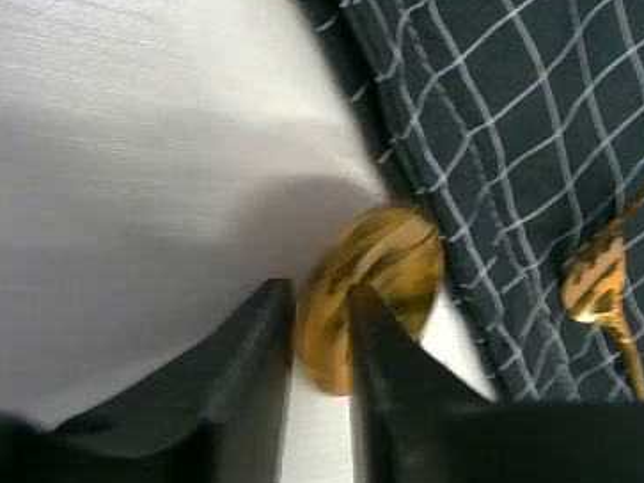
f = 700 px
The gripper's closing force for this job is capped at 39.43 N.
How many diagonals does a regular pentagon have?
Five
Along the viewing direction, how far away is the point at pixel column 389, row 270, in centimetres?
15.1
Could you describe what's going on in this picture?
Dark gripper fingers reach in from the bottom edge toward a shiny, rounded gold object on a pale surface. To the right lies a dark cloth with a grid of light lines, and another gold item rests on it.
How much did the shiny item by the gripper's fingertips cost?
I can't tell its price from the photo.
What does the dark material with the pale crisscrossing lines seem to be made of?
Woven fabric
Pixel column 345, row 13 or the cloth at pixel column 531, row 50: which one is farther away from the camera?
cloth at pixel column 531, row 50
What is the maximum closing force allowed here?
39.43 N
